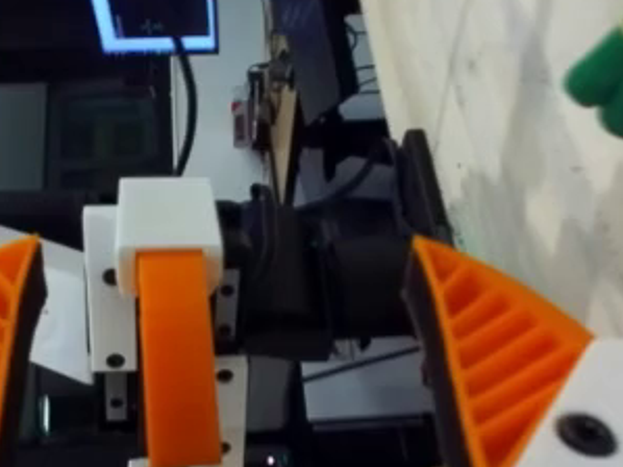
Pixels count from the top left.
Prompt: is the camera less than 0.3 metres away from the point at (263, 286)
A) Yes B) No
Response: B) No

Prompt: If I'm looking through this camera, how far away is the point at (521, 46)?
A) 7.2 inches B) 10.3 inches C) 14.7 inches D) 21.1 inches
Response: C) 14.7 inches

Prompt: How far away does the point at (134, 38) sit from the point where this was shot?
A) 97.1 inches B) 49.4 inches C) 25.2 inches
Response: A) 97.1 inches

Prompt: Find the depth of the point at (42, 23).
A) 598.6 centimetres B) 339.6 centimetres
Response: B) 339.6 centimetres

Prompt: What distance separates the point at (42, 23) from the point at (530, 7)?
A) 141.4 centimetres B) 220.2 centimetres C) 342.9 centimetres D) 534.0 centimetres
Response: C) 342.9 centimetres

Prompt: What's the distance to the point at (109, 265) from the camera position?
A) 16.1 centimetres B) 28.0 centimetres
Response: B) 28.0 centimetres

